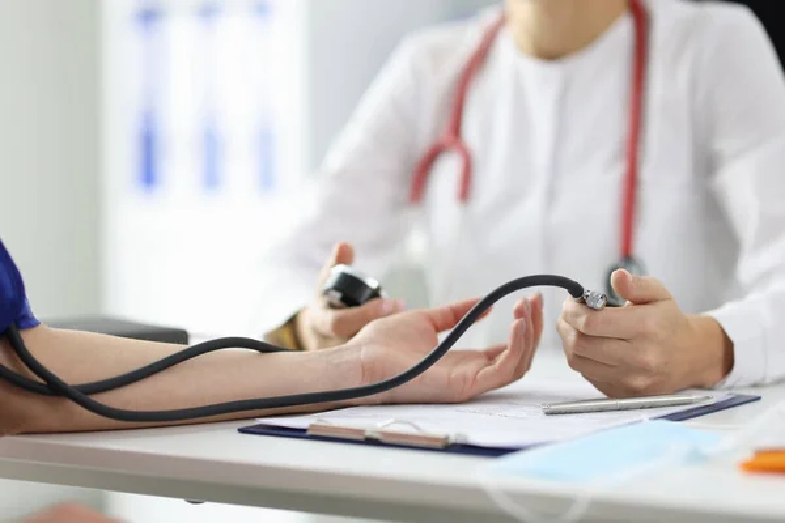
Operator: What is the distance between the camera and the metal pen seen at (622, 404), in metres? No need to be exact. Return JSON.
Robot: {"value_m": 1.2}
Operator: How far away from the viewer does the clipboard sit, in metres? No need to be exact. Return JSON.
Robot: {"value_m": 1.1}
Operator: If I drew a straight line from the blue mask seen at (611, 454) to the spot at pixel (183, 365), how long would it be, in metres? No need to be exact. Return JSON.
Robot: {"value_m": 0.4}
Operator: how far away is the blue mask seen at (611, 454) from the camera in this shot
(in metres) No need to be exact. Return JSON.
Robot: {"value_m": 1.0}
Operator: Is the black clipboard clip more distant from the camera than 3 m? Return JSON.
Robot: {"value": false}
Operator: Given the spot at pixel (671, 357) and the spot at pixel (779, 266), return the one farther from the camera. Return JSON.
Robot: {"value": "spot at pixel (779, 266)"}
